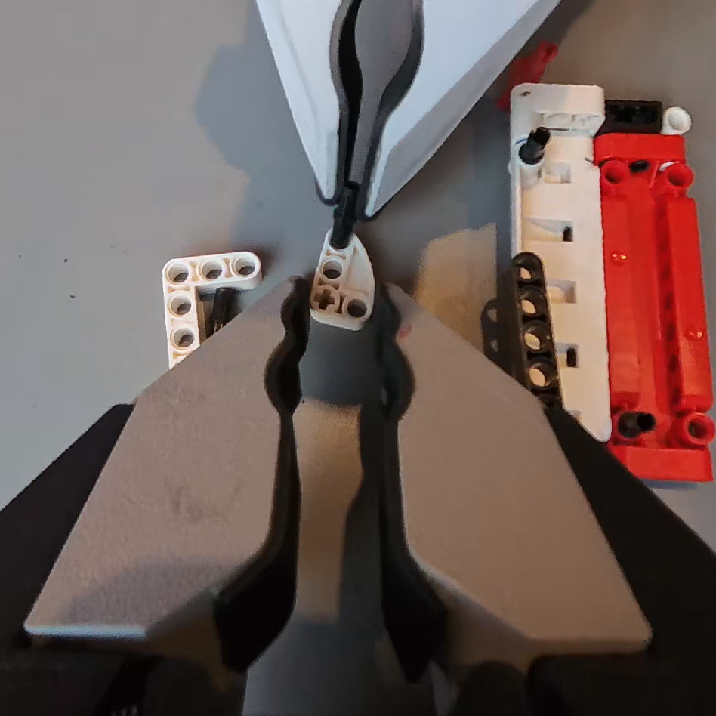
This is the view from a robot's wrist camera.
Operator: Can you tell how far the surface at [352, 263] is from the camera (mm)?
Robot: 150 mm
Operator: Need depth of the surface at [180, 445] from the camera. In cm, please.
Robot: 8.7 cm
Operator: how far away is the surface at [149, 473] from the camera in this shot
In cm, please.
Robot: 8.3 cm
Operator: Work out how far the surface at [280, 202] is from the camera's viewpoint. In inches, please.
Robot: 6.2 in
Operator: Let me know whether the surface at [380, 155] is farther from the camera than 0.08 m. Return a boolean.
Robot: True
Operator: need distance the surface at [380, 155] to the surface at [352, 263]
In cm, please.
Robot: 3.2 cm
